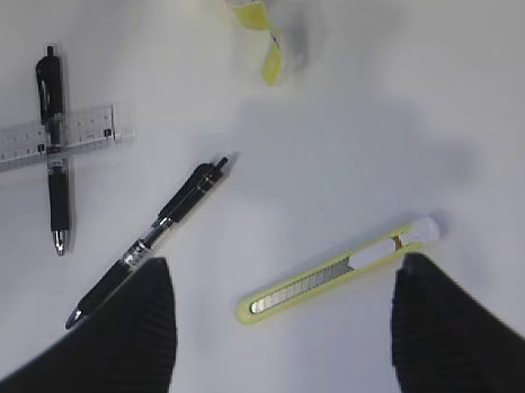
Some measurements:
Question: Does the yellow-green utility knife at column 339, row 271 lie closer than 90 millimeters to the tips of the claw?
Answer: no

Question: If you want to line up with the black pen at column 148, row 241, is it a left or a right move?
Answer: left

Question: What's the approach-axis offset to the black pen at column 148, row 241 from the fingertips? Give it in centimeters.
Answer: about 19.8 centimeters

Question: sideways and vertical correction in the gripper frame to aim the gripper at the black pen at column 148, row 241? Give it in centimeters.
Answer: 7.9 centimeters to the left / 12.1 centimeters down

